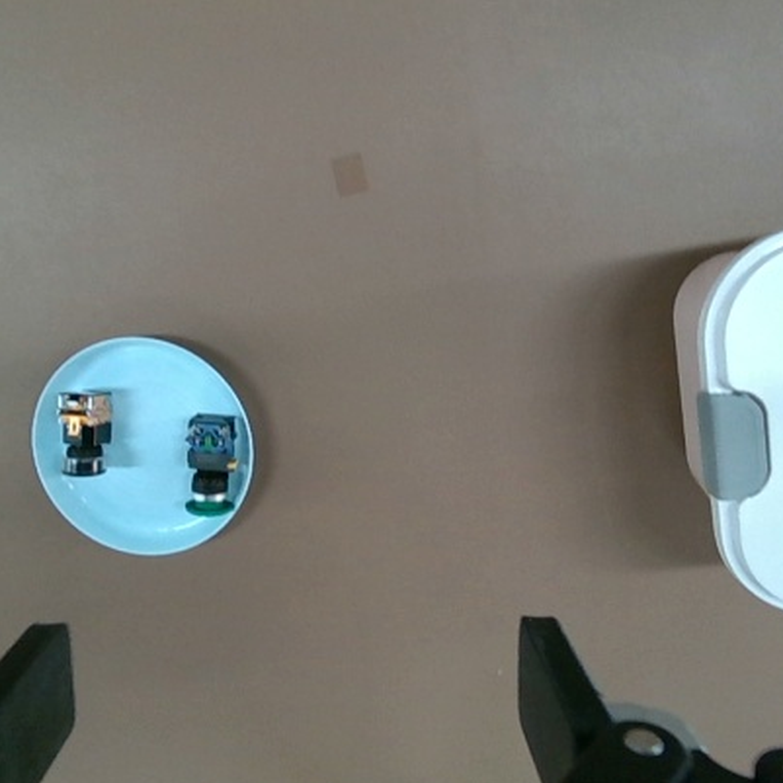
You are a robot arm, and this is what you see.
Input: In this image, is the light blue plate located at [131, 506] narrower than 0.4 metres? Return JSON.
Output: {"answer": true}
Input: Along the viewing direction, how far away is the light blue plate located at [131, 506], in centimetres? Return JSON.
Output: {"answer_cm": 64.2}
